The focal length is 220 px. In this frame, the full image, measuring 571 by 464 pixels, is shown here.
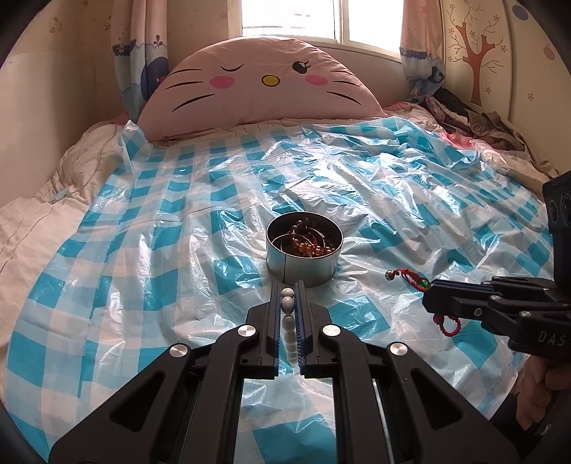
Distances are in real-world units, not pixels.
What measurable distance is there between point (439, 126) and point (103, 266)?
1440 millimetres

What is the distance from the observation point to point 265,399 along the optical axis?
138mm

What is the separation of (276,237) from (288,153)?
387mm

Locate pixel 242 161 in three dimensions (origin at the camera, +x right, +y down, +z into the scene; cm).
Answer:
(-11.7, -20.1, 59.5)

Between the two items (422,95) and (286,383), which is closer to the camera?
(286,383)

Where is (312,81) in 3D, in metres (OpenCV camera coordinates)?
(0.122, -0.641, 0.770)

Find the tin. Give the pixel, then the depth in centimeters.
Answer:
(303, 264), 24.7 centimeters

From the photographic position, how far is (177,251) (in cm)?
29.6

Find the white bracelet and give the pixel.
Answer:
(287, 303)

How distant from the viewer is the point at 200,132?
79.6 centimetres

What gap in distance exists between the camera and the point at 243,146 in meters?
0.705

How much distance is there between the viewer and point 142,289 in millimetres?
248

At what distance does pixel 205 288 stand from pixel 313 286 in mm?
134

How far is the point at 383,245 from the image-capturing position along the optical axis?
29.9cm

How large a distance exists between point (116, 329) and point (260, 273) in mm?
204

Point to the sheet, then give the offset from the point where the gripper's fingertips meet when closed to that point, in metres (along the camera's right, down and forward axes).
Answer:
(150, 250), offset (-0.210, -0.007, 0.171)

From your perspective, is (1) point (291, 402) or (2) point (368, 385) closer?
(2) point (368, 385)

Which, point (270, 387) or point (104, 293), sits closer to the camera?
point (270, 387)

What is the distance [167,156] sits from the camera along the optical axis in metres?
0.661

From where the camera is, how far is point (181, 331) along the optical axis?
0.201 meters
